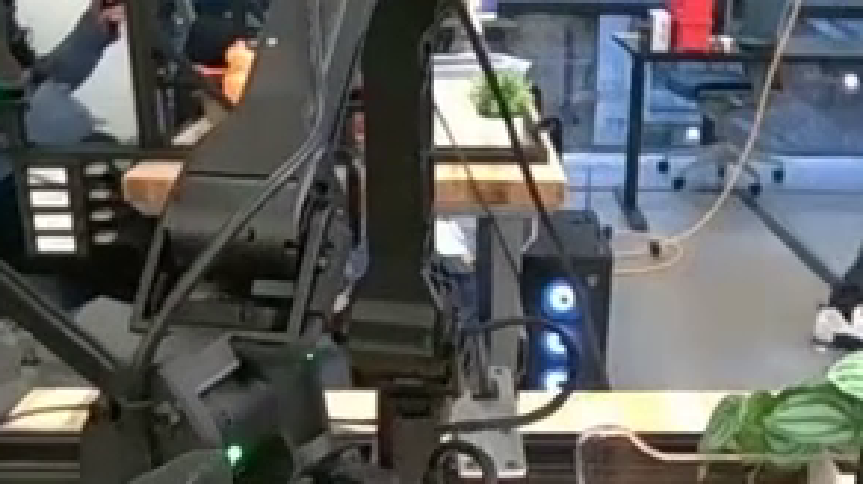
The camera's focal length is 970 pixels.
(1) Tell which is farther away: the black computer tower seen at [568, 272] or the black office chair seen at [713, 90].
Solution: The black office chair
